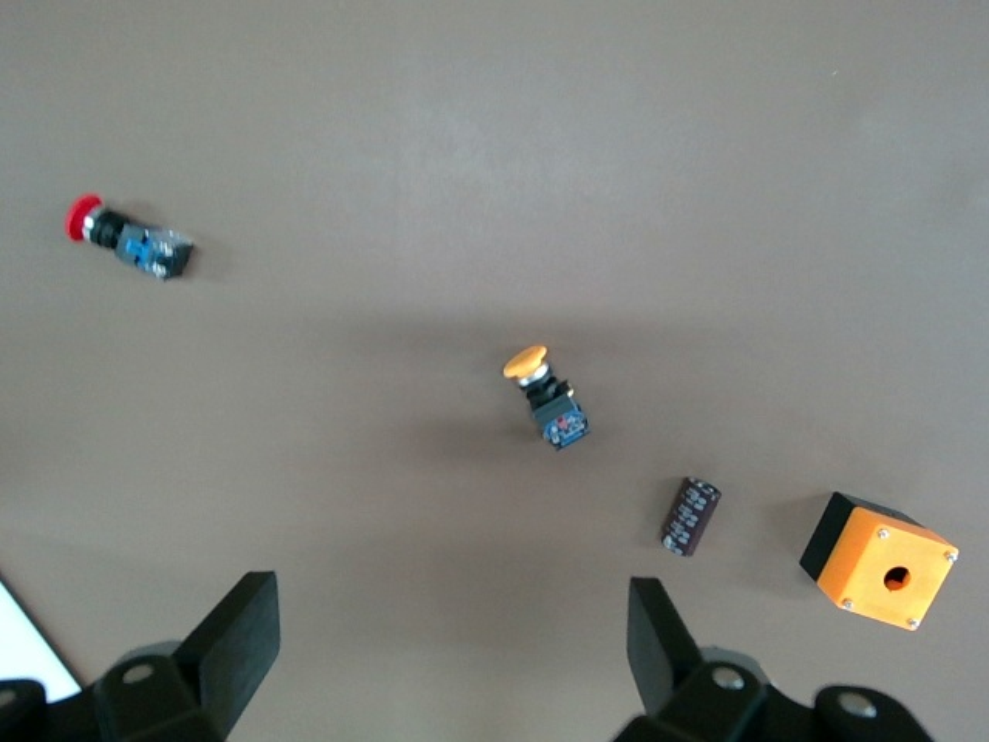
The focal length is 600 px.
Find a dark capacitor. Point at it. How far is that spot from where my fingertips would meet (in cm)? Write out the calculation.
Where the fingertips would meet: at (458, 591), depth: about 16.4 cm
Dark capacitor: at (691, 513), depth: about 50.0 cm
Ahead = object depth - fingertip depth = 50.0 - 16.4 = 33.6 cm
Right of the fingertips: about 17.3 cm
Down from the fingertips: about 5.8 cm
Straight-line distance = sqrt(ahead^2 + right^2 + down^2) = sqrt(33.6^2 + 17.3^2 + 5.8^2) = 38.2 cm
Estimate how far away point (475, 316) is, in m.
0.486
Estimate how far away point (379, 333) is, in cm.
48.9
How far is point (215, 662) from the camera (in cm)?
11.6
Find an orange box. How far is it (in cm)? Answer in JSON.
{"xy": [878, 560], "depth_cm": 46.9}
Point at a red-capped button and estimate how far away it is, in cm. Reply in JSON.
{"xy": [124, 237], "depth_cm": 43.8}
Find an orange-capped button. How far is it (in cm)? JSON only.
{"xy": [546, 394], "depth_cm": 47.6}
